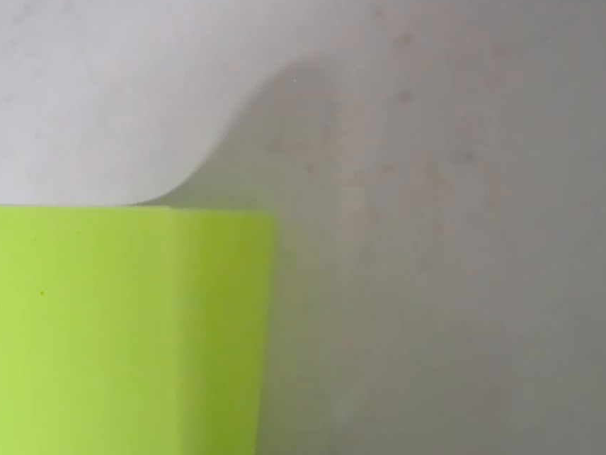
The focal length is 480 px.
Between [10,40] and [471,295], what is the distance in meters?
0.104

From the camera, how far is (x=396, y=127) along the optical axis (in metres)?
0.085

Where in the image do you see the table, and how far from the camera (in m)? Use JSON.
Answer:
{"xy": [556, 235], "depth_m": 0.081}

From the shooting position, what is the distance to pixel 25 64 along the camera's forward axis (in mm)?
98

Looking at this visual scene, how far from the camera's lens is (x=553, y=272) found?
0.267 ft

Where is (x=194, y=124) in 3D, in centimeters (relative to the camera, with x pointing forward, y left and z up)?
(9.1, 2.1, 1.8)

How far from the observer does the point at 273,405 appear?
9.1 cm

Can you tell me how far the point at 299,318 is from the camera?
0.090m

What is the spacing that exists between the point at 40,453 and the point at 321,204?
82 mm

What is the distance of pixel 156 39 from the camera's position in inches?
3.63

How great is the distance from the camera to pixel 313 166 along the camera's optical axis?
88 mm

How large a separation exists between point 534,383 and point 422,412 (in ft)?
0.056

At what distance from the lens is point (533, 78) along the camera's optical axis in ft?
0.269

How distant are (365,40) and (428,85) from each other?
1.2cm

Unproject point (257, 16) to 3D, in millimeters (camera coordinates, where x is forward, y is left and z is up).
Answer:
(89, 9, 34)

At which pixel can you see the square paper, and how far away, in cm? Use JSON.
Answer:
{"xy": [78, 419], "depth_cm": 9.4}
